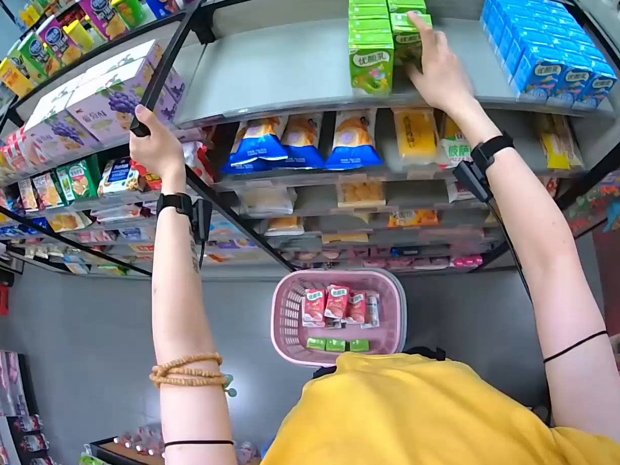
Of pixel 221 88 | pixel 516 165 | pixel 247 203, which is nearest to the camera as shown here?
pixel 516 165

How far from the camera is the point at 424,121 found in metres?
0.58

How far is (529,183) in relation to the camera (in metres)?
0.31

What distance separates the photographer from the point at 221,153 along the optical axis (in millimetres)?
693

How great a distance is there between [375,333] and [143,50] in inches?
43.03

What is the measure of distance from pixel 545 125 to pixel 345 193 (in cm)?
54.3

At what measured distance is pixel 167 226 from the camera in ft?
1.33

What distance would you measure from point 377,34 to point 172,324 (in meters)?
0.48

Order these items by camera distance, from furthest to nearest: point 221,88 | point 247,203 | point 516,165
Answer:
point 247,203 > point 221,88 > point 516,165

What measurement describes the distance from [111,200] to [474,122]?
0.85 metres

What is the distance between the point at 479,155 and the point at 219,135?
559mm

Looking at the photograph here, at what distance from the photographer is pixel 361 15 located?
0.40m

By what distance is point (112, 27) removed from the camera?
0.58 metres

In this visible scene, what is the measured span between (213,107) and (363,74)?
0.29 m

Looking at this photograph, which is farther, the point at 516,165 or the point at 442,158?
the point at 442,158

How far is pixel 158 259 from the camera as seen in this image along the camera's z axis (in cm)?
38.4

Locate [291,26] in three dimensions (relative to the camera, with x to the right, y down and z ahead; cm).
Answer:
(-4.9, -45.6, 58.4)

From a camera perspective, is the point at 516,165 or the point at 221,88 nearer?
the point at 516,165

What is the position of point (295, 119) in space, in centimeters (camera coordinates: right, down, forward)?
(-3.1, -22.8, 60.8)

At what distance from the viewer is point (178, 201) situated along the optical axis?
17.04 inches

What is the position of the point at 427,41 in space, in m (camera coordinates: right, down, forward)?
(0.169, -0.282, 0.374)

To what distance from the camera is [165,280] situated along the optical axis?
0.36 meters
